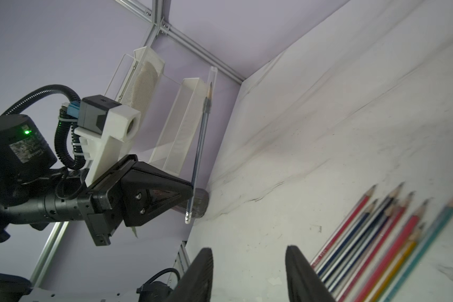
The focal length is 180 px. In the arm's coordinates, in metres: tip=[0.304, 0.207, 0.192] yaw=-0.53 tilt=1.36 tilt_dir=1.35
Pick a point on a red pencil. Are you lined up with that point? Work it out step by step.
Red pencil: at (365, 198)
Spot straight below the gripper: (397, 288)
Offset right in the picture ≈ 0.009 m (measured in the arm's xy plane; from this camera angle, the point appears left of the landing spot)
Offset up in the picture ≈ 0.085 m
Picture right, in the arm's axes = (cos(yaw), sin(yaw)) = (cos(-0.53), sin(-0.53)) = (0.863, -0.506)
Picture up, in the arm's axes = (-sin(yaw), cos(yaw)) = (0.506, 0.863)
Move = offset right × picture right + offset up × picture up = 0.009 × (0.863, -0.506) + 0.085 × (0.506, 0.863) = (0.051, 0.069) m
New position = tip + move = (0.304, 0.207) + (0.051, 0.069) = (0.355, 0.276) m
Distance to move = √(0.051² + 0.069²) = 0.086 m
Lined up (within 0.02 m)? 0.086 ≥ 0.02, so no
